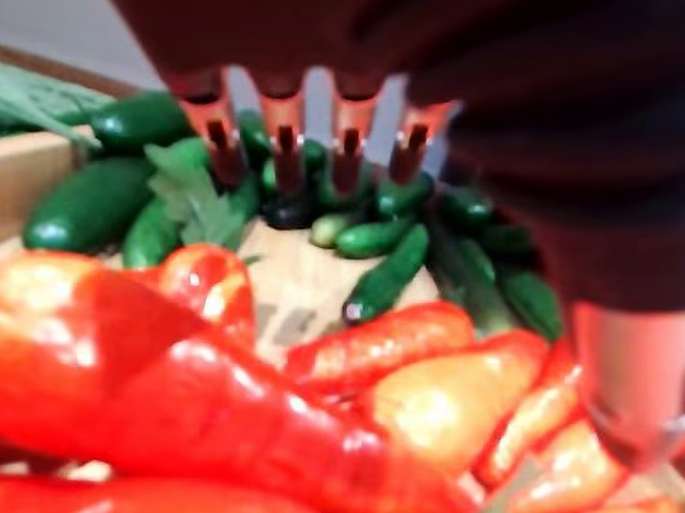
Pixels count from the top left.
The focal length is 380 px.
From the viewpoint of this photo, point (x=365, y=84) is 4.8 in away.
The actual distance between point (x=66, y=328) and point (x=216, y=445) is close to 1.9 in.
A straight line from point (x=258, y=427) to point (x=365, y=84) would be 4.2 in long.
The real-world distance between point (x=29, y=289) and point (x=102, y=367) is approximately 1.0 in.
The range from the camera to point (x=258, y=427) is 4.3 in.
The photo places point (x=216, y=445) at a depth of 4.1 in.
